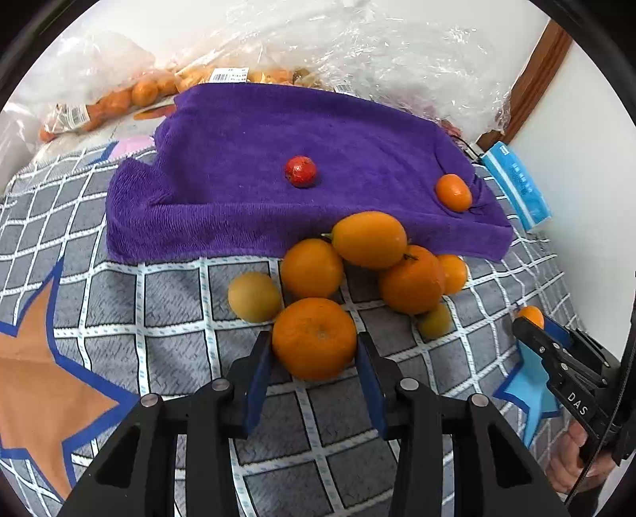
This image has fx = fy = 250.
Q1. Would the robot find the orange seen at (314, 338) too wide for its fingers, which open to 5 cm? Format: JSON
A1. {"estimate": false}

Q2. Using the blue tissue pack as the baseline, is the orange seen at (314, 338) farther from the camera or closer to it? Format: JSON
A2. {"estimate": "closer"}

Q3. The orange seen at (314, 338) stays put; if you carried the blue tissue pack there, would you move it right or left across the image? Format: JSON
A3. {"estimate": "left"}

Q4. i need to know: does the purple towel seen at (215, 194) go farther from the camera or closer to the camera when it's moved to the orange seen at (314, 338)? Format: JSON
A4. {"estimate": "closer"}

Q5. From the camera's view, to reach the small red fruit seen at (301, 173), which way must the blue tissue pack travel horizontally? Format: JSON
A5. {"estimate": "left"}

